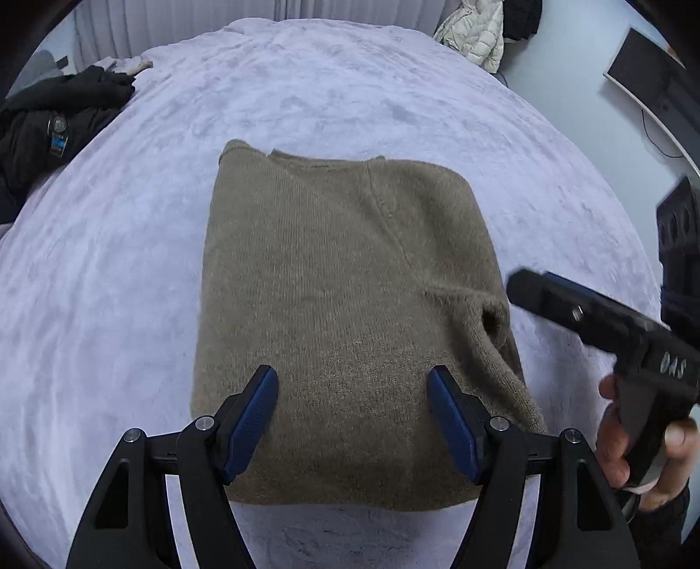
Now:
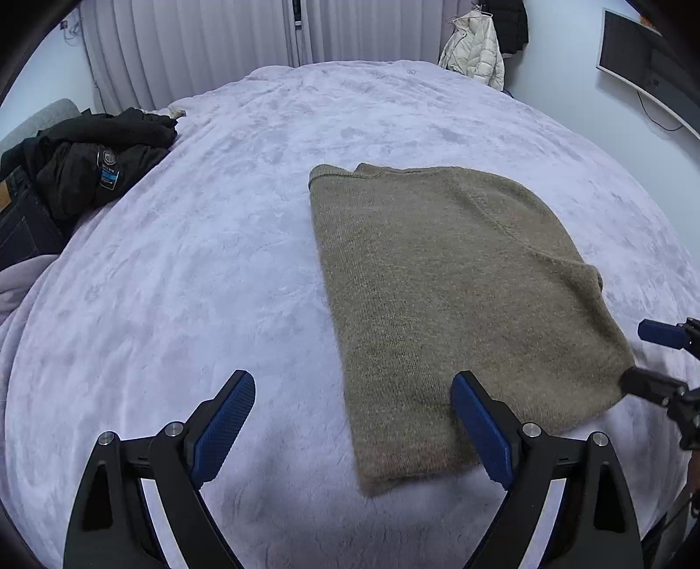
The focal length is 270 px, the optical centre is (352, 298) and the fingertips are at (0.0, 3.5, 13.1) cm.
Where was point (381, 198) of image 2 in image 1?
[275, 192]
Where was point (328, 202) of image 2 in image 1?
[223, 190]
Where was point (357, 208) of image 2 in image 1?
[247, 201]
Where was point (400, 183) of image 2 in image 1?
[302, 178]
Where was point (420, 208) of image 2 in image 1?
[311, 211]
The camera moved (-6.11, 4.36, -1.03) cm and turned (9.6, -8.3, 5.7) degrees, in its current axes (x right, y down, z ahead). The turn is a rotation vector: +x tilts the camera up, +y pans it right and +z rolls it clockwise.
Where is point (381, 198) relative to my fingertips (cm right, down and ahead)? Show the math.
In image 1: (275, 192)
Lens distortion: too large to triangulate
Estimated depth ≈ 23.7 cm
Right of the camera ≈ 2.7 cm
Down from the camera ≈ -9.3 cm
Offset = (right, down, depth) - fingertips = (2.7, -9.3, 23.7) - (0.0, 3.5, 13.1) = (2.7, -12.8, 10.6) cm
Between the fingers? no
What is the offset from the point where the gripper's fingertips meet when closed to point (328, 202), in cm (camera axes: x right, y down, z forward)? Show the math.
In image 1: (223, 190)
Lens distortion: too large to triangulate
Estimated depth ≈ 24.0 cm
Right of the camera ≈ -2.2 cm
Down from the camera ≈ -9.0 cm
Offset = (right, down, depth) - fingertips = (-2.2, -9.0, 24.0) - (0.0, 3.5, 13.1) = (-2.2, -12.5, 10.9) cm
Between the fingers? no
